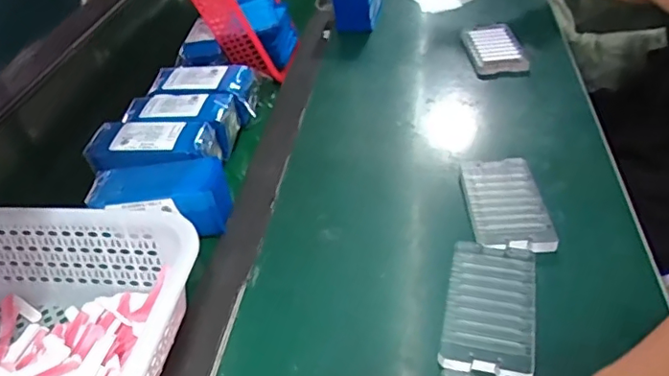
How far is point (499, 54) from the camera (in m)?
0.771
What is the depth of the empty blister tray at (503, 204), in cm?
53.3
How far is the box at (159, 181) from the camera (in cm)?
54.7
